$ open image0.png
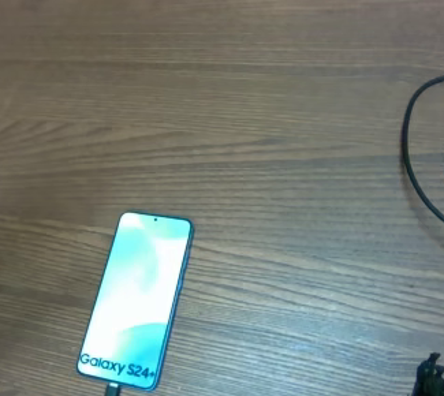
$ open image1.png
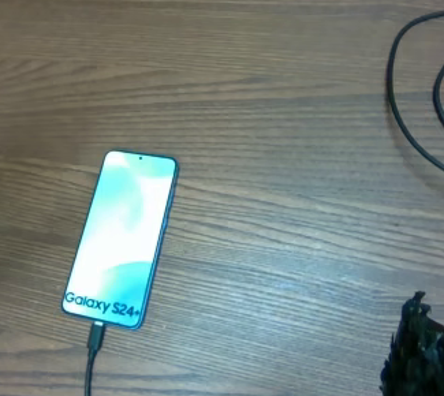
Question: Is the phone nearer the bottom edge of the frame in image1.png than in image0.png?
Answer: no

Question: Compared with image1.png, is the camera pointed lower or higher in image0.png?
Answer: higher

